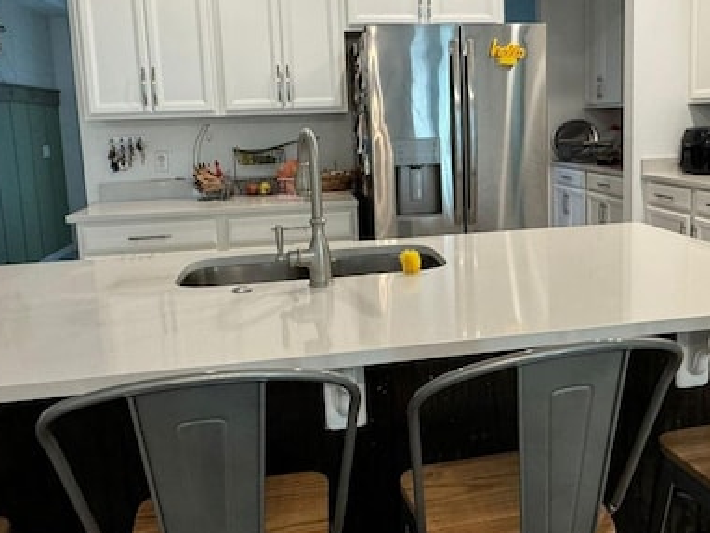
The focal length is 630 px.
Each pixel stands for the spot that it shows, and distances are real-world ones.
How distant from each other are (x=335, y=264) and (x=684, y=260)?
106 cm

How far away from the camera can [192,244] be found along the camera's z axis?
334 centimetres

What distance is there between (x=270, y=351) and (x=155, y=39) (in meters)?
2.73

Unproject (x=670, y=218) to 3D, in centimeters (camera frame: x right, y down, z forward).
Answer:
(192, -29, 370)

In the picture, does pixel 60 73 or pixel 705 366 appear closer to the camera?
pixel 705 366

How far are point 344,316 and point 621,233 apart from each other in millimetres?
1134

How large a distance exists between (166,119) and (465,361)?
115 inches

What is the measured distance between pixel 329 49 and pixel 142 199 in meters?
1.41

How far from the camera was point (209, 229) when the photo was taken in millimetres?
3342

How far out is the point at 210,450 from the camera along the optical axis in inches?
35.7

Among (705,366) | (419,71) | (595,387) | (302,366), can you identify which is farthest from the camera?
(419,71)

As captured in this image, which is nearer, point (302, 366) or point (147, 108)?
point (302, 366)

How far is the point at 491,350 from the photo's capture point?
3.79 feet

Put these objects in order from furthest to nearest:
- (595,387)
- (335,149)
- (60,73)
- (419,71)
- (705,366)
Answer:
1. (60,73)
2. (335,149)
3. (419,71)
4. (705,366)
5. (595,387)

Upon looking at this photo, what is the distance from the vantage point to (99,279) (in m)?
1.79

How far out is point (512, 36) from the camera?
10.4 ft

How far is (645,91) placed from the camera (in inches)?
151

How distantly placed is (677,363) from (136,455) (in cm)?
109

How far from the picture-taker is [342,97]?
3.50 metres

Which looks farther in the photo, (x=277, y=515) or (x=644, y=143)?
(x=644, y=143)

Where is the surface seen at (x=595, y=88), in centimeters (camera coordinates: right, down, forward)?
(194, -144, 486)

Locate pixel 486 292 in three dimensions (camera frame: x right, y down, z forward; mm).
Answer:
(299, 57, 1430)

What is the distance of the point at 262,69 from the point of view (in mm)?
3431
